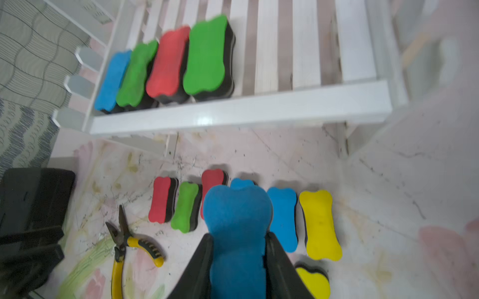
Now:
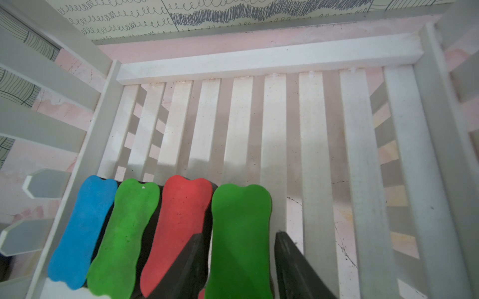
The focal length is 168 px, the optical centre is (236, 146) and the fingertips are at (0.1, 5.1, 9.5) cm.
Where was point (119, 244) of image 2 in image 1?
[134, 76]
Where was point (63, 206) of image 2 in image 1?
[100, 75]
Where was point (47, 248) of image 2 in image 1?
[93, 98]
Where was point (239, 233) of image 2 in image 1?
[205, 42]
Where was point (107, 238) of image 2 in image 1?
[126, 76]
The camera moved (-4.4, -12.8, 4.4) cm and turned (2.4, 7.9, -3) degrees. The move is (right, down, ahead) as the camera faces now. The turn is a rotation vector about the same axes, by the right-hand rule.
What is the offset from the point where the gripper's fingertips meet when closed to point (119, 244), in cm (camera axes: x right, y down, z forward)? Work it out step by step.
In image 1: (134, 76)
Lens distortion: small
Corrected for the turn = (134, 76) rotated by (-2.4, -7.9, 3) degrees = (106, 71)
Disparity in y = 71 - 244 = -173 px
Pixels from centre = 71 - 146 = -75 px
Depth = (focal length * move down - pixels from centre * move ahead) / disparity = (168 * (-12.8) - (-75) * 4.4) / (-173) = (-2150.4 - (-330)) / (-173) = -1820.4 / (-173) = 10.5 cm
Right of the camera ≈ -7.3 cm
Down from the camera ≈ 5.7 cm
Offset = (right, down, depth) - fingertips = (-7.3, 5.7, 10.5) - (0.1, 5.1, 9.5) = (-7.4, 0.6, 1.0) cm
Between the fingers? no
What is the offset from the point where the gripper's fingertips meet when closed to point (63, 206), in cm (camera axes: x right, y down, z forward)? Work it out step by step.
In image 1: (100, 75)
Lens distortion: small
Corrected for the turn = (100, 75) rotated by (-2.4, -7.9, 3) degrees = (64, 66)
Disparity in y = 66 - 206 = -140 px
Pixels from centre = 66 - 146 = -80 px
Depth = (focal length * move down - pixels from centre * move ahead) / disparity = (168 * (-12.8) - (-80) * 4.4) / (-140) = (-2150.4 - (-352)) / (-140) = -1798.4 / (-140) = 12.8 cm
Right of the camera ≈ -13.2 cm
Down from the camera ≈ 4.4 cm
Offset = (right, down, depth) - fingertips = (-13.2, 4.4, 12.8) - (0.1, 5.1, 9.5) = (-13.3, -0.7, 3.3) cm
Between the fingers? no
